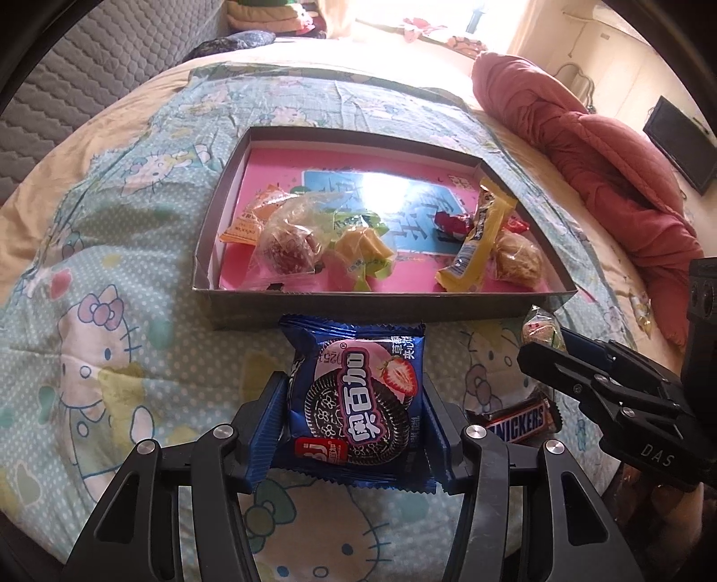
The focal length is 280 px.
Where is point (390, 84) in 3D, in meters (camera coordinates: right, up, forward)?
(0.092, 0.536, 0.504)

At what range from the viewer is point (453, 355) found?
0.17m

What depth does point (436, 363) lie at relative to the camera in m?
0.17

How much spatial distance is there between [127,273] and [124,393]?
0.298 ft

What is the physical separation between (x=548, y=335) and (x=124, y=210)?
334 millimetres

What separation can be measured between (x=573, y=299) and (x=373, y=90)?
0.56 metres

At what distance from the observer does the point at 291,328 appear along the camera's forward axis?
11.4cm

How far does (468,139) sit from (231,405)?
569mm

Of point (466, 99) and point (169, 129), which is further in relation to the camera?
point (466, 99)

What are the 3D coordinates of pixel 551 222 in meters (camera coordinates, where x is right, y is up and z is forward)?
(0.309, 0.131, 0.335)

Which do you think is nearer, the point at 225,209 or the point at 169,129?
the point at 225,209

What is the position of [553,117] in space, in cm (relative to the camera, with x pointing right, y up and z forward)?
(55.8, 52.7, 47.5)

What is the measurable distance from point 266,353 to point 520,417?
159 mm

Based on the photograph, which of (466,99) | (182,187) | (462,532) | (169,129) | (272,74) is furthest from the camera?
(466,99)

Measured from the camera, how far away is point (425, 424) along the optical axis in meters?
0.09

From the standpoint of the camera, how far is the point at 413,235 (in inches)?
8.82

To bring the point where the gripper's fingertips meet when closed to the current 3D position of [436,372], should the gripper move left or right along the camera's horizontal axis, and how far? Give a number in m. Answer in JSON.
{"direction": "right", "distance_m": 0.052}

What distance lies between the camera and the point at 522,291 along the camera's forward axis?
8.21 inches

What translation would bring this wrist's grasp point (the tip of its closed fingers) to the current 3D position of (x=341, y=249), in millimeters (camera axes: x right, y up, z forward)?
(-7, 69, 34)

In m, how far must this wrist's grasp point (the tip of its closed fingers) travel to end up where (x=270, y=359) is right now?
0.05

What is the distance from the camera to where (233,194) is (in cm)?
20.4

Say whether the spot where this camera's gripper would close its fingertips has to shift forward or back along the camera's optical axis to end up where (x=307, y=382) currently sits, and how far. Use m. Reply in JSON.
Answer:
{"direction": "back", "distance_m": 0.031}

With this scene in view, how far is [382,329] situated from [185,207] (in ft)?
0.65

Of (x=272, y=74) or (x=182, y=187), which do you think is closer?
(x=182, y=187)

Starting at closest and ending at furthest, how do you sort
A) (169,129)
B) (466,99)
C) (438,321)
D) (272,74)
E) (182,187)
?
(438,321)
(182,187)
(169,129)
(272,74)
(466,99)

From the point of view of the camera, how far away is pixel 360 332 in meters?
0.11

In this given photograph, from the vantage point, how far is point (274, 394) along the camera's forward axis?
98 millimetres
